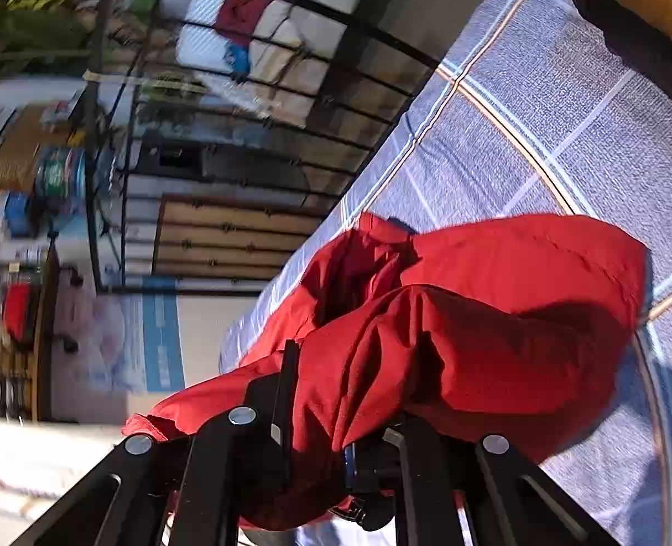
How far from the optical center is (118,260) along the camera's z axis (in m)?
1.16

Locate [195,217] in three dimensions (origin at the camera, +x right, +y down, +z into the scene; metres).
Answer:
(-0.476, -0.190, 1.077)

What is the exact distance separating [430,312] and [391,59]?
4.198ft

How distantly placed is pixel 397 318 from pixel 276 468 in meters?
0.05

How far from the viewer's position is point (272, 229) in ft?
4.14

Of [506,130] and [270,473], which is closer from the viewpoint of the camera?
[270,473]

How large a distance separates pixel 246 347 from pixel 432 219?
68.9 cm

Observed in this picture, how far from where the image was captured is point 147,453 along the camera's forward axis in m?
0.06

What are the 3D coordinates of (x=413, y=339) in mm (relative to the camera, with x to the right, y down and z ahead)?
(21, 18, 91)

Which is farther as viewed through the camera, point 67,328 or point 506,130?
point 67,328

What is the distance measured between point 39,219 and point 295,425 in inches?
73.42

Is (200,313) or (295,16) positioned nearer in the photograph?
(295,16)

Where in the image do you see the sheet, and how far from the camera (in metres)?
(564, 136), 0.233 metres

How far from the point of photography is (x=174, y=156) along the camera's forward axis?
4.442ft

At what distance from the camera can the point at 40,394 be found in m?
0.82

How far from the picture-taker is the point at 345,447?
75 millimetres

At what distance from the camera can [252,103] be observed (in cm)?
130.6

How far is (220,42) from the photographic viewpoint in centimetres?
131.0
